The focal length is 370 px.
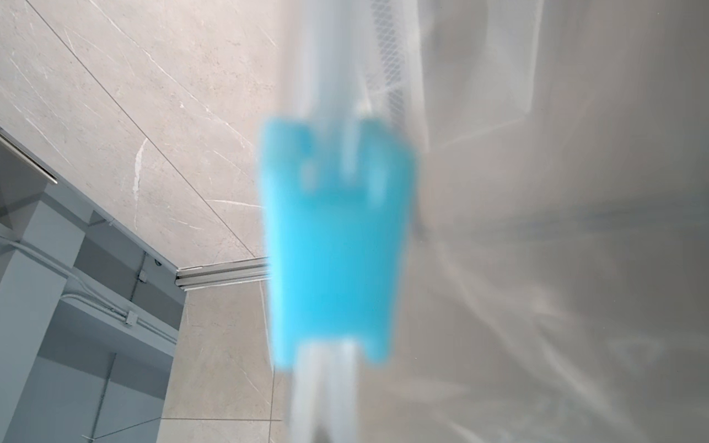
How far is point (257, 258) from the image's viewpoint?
2.501 feet

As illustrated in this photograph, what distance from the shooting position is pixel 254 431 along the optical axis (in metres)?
0.604

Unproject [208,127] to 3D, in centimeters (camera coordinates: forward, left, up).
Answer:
(49.1, 20.1, 11.9)

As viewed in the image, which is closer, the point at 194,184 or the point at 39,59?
the point at 39,59

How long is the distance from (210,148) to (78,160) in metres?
0.218

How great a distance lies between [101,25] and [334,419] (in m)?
0.460

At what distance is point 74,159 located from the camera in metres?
0.519

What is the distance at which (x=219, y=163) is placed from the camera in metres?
0.543

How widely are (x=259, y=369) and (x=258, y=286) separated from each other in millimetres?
167

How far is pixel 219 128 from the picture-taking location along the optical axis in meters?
0.495

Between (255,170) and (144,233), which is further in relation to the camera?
(144,233)

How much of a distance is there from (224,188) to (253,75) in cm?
21.2

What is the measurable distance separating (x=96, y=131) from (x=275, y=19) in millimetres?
301

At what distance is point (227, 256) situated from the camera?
2.452 ft

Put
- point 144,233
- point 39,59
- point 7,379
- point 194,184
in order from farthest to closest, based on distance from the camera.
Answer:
1. point 7,379
2. point 144,233
3. point 194,184
4. point 39,59

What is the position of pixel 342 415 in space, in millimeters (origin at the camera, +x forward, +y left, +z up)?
(95, 4, -48)

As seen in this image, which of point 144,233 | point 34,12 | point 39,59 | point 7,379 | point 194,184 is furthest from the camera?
point 7,379

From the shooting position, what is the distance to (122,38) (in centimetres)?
38.9

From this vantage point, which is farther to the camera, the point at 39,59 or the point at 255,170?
the point at 255,170

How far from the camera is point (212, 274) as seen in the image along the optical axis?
76.9cm

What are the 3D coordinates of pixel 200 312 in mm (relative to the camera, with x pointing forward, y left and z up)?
(741, 331, -182)

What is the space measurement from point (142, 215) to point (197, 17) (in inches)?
15.26

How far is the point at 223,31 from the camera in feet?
1.296
